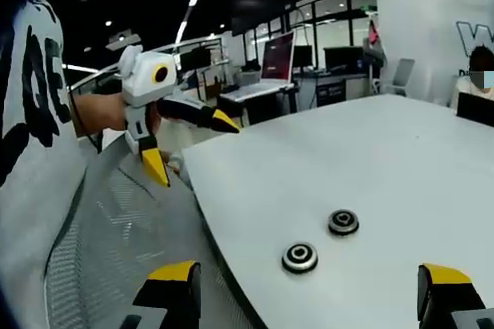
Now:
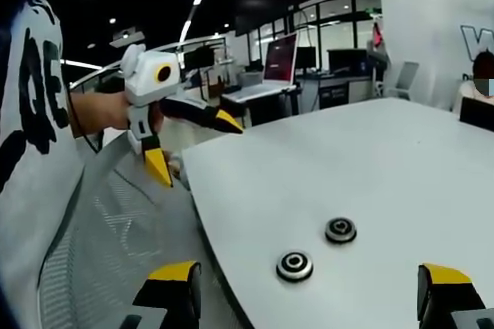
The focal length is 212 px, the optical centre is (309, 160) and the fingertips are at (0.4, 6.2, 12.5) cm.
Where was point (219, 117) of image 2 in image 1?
[216, 117]
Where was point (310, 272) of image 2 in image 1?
[315, 263]
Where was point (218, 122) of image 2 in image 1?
[215, 122]
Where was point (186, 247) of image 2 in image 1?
[189, 245]
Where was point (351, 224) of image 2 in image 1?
[353, 216]
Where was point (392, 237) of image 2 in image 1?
[393, 229]
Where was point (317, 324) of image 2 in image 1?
[323, 314]
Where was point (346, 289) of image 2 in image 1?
[350, 279]
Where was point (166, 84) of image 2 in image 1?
[163, 85]
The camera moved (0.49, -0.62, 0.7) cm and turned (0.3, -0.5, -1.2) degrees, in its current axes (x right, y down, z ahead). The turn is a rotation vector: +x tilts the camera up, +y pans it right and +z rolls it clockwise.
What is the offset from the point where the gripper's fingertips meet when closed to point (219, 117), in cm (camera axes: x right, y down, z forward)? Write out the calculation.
In image 1: (216, 117)
Lens distortion: small
Corrected for the turn = (216, 117) rotated by (-0.3, 0.5, 1.2) degrees = (219, 116)
Parallax in y = 116 - 117 = -1 px, too small to triangulate
Depth: about 27.3 cm
Right of the camera: about -12.6 cm
Down from the camera: about -6.1 cm
Offset = (right, down, depth) - fingertips = (-12.6, -6.1, 27.3) - (0.4, 6.2, 12.5) = (-13.0, -12.3, 14.8) cm
Between the fingers? no
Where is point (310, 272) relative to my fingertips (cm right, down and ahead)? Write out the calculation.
In image 1: (315, 263)
Lens distortion: too large to triangulate
Depth: about 22.4 cm
Right of the camera: about 0.1 cm
Down from the camera: about 13.1 cm
Offset = (right, down, depth) - fingertips = (0.1, 13.1, 22.4) - (0.4, 6.2, 12.5) = (-0.3, 6.9, 9.9) cm
Between the fingers? no
